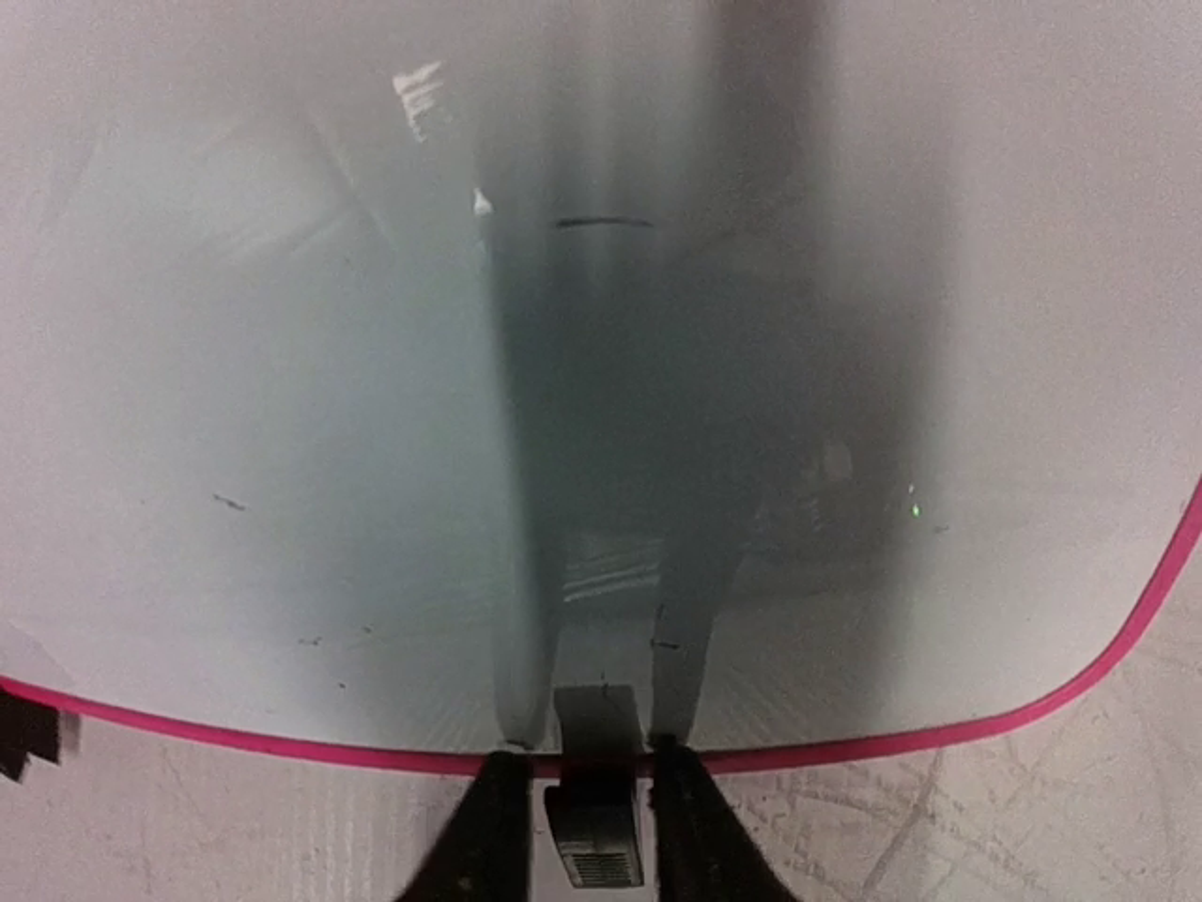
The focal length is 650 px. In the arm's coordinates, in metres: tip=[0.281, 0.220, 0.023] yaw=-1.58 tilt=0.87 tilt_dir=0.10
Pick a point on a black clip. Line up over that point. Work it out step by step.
Black clip: at (598, 837)
Spot straight below the gripper: (601, 776)
Error right in the picture ≈ -0.001 m
Error up in the picture ≈ -0.011 m
Picture right, in the arm's axes = (cos(yaw), sin(yaw)) = (cos(-1.58), sin(-1.58)) = (-0.009, -1.000)
Picture up, in the arm's axes = (-sin(yaw), cos(yaw)) = (1.000, -0.009)
Move = error right × picture right + error up × picture up = -0.001 × (-0.009, -1.000) + (-0.011) × (1.000, -0.009) = (-0.011, 0.001) m
Target = tip + move = (0.281, 0.220) + (-0.011, 0.001) = (0.270, 0.221) m
Distance to move = √((-0.011)² + 0.001²) = 0.011 m
Already lined up (within 0.02 m)? 0.011 < 0.02, so yes
